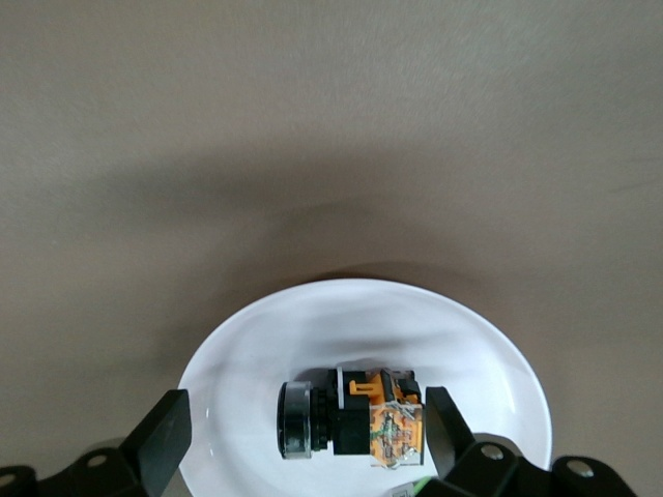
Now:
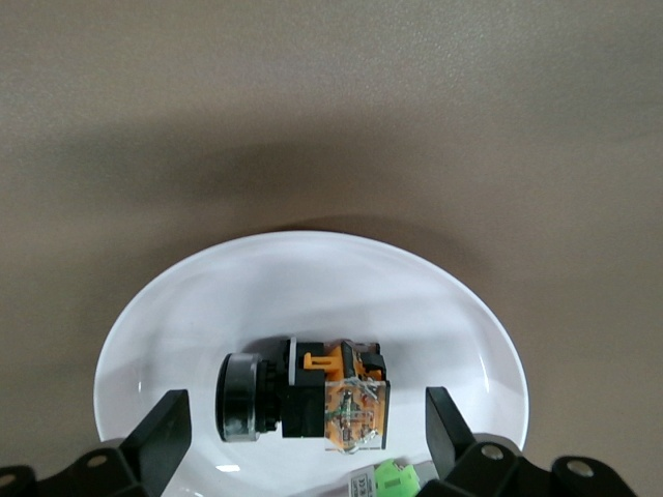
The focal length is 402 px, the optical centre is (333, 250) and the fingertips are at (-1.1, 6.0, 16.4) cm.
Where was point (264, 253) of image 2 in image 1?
[311, 296]
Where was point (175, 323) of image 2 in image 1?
[237, 357]
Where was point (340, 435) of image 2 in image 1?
[383, 452]
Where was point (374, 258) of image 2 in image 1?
[407, 298]
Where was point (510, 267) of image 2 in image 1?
[526, 301]
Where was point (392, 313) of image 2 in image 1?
[424, 343]
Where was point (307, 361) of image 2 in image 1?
[352, 388]
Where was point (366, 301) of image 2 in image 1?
[401, 334]
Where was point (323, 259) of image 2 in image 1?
[362, 299]
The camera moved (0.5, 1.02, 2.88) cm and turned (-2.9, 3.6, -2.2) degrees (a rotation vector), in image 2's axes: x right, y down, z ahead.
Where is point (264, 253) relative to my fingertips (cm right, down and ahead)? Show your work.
Match in image 1: (311, 296)
Lens distortion: small
With the camera's turn undone = (311, 296) rotated by (2.9, -3.6, 2.2) degrees = (284, 274)
Shift in y = 274 - 253 = 21 px
Pixels from centre = 274 - 250 = 24 px
Depth = (focal length * move down - pixels from centre * move ahead) / shift = (402 * 1.02 - 24 * 2.88) / 21 = (410.04 - 69.12) / 21 = 340.92 / 21 = 16.2 cm
Right of the camera = (x - centre x) * depth / focal length = (264 - 333) * 16.2 / 402 = -2.8 cm
Down from the camera = (y - centre y) * depth / focal length = (253 - 250) * 16.2 / 402 = 0.1 cm
Offset = (right, down, depth) - fingertips = (-2.8, 0.1, 16.2) - (-1.1, 6.0, 16.4) = (-1.7, -5.9, -0.2) cm
Would closing now pinch that exact spot? no
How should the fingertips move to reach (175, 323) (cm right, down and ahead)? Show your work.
Match in image 1: (237, 357)
Lens distortion: small
With the camera's turn undone = (237, 357) rotated by (2.9, -3.6, 2.2) degrees = (207, 333)
Shift in x = 207 - 175 = 32 px
Pixels from centre = 207 - 333 = -126 px
Depth = (focal length * move right - pixels from centre * move ahead) / shift = (402 * 0.5 - (-126) * 2.88) / 32 = (201 - (-362.88)) / 32 = 563.88 / 32 = 17.6 cm
Right of the camera = (x - centre x) * depth / focal length = (175 - 333) * 17.6 / 402 = -6.9 cm
Down from the camera = (y - centre y) * depth / focal length = (323 - 250) * 17.6 / 402 = 3.2 cm
Offset = (right, down, depth) - fingertips = (-6.9, 3.2, 17.6) - (-1.1, 6.0, 16.4) = (-5.8, -2.8, 1.2) cm
Would closing now pinch that exact spot? no
